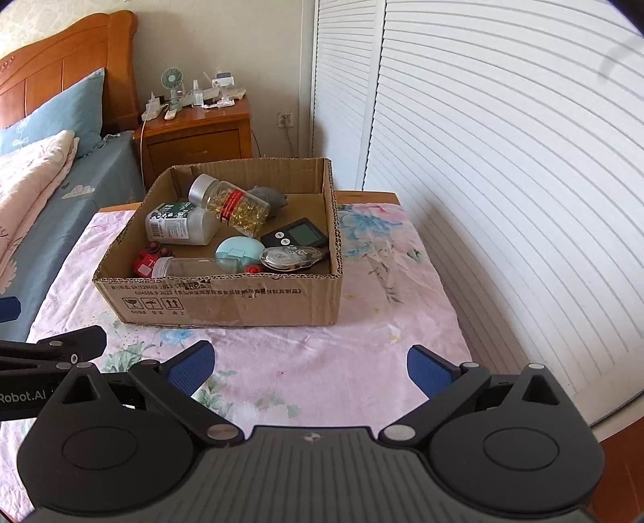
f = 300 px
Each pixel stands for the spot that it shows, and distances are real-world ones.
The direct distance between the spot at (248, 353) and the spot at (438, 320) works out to 8.0in.
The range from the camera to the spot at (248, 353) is 11.3in.
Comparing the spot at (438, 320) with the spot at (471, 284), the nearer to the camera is the spot at (438, 320).
